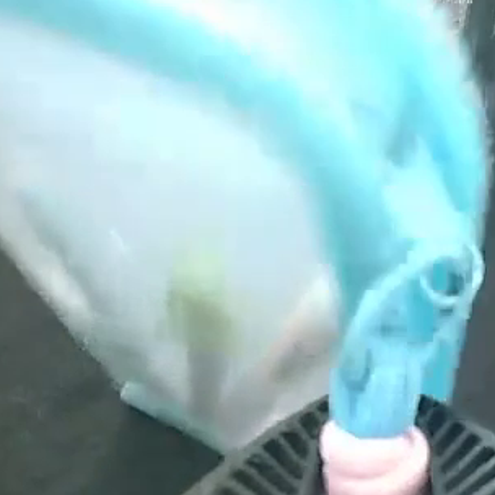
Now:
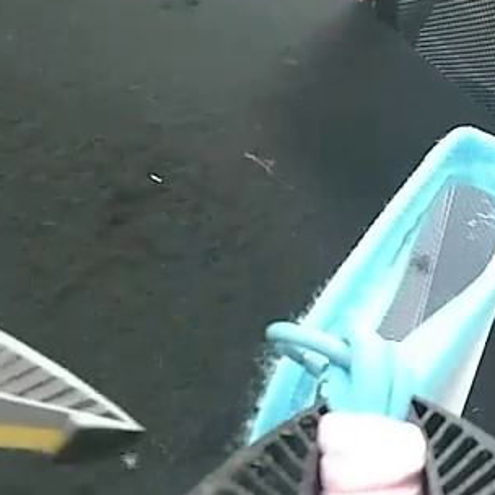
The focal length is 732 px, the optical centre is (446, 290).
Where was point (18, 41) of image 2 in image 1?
out of view
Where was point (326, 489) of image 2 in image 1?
moved
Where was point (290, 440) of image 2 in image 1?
on the gripper
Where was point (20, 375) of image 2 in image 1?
out of view
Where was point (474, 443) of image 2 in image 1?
on the gripper
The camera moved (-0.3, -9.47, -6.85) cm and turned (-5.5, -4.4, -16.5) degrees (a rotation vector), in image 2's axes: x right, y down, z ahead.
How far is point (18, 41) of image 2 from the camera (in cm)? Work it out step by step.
Match in image 1: out of view, so can't triangulate
Estimated depth ≈ 47.0 cm
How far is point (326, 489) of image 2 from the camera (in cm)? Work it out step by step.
Match in image 1: it moved, so can't triangulate
Estimated depth ≈ 11.4 cm
